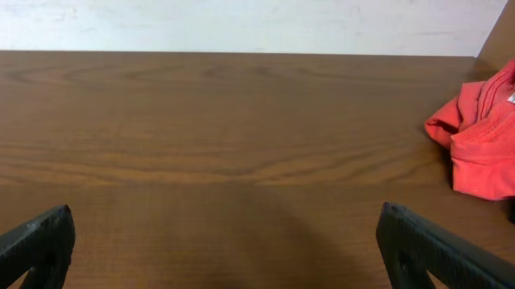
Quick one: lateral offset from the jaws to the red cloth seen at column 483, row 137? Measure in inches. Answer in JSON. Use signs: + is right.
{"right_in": 10.5}
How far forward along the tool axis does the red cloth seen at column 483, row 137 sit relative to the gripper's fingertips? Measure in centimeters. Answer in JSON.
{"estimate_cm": 20.7}
